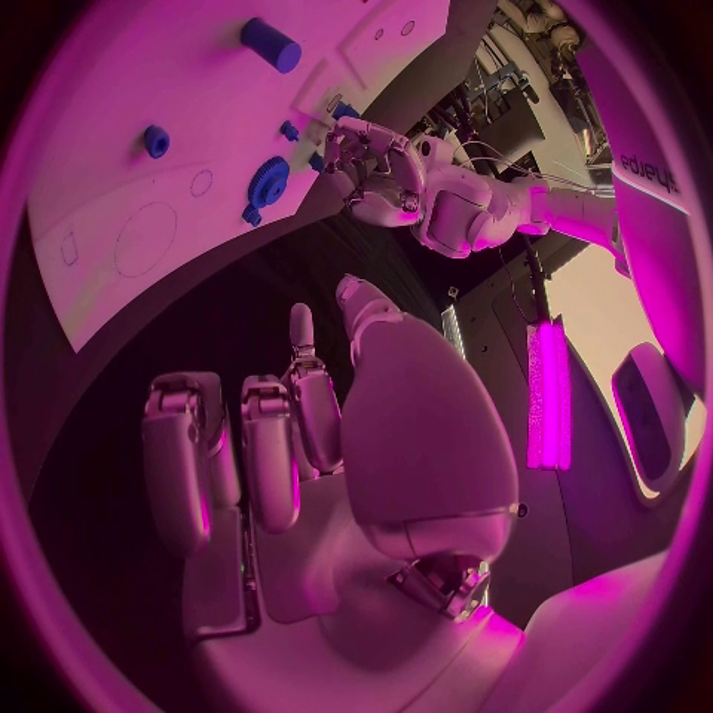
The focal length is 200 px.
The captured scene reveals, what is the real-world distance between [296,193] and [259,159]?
15.1cm

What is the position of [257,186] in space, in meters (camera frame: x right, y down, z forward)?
(-0.107, -0.156, 0.184)

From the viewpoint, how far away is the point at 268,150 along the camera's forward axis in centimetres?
16.3

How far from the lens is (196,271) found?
0.228m

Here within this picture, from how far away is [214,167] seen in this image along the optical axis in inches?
4.78

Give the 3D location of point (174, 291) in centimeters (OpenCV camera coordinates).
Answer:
(-23.8, -6.9, 20.3)

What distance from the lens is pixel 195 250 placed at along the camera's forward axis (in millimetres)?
177

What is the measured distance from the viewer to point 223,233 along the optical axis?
208 millimetres

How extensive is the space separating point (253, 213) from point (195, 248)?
0.083 metres

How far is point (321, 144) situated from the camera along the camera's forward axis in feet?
0.767

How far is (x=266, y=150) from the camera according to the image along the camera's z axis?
16.2 cm

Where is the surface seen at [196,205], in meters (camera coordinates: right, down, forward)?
(-0.146, -0.114, 0.135)

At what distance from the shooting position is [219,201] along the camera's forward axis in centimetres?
15.9

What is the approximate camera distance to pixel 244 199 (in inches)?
7.70
